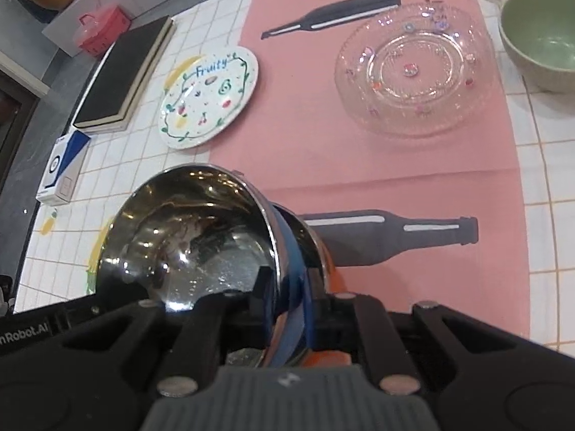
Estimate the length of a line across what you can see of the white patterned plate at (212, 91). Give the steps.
Actual span ≈ 14.8 cm
Edges: (160, 134), (255, 56)
Span in the image = sqrt((255 - 160)^2 + (134 - 56)^2) = 123 px
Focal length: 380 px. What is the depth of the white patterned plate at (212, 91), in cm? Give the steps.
Depth = focal length * actual span / span in the image = 380 * 14.8 / 123 = 45.7 cm
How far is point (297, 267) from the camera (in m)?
0.141
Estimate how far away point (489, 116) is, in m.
0.270
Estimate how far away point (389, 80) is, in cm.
33.0
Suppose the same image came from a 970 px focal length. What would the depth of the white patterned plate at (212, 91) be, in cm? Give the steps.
Depth = focal length * actual span / span in the image = 970 * 14.8 / 123 = 116.7 cm
